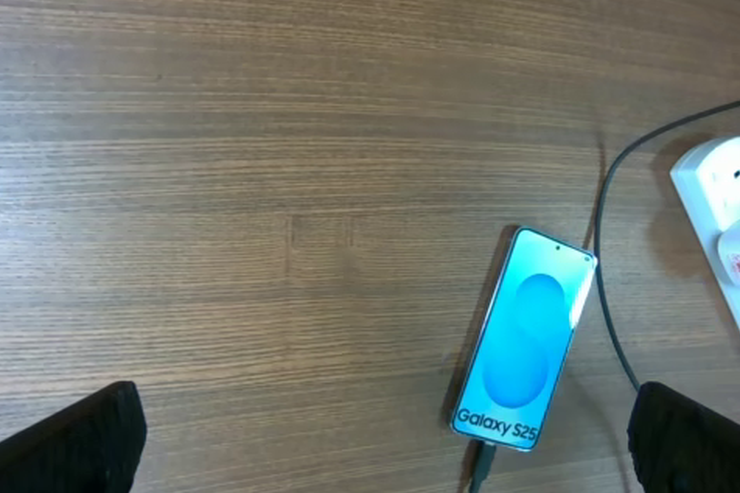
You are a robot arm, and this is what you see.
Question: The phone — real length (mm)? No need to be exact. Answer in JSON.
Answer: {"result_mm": 146}

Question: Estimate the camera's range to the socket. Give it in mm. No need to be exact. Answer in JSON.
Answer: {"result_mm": 374}

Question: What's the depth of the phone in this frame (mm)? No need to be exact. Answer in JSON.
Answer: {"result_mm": 351}

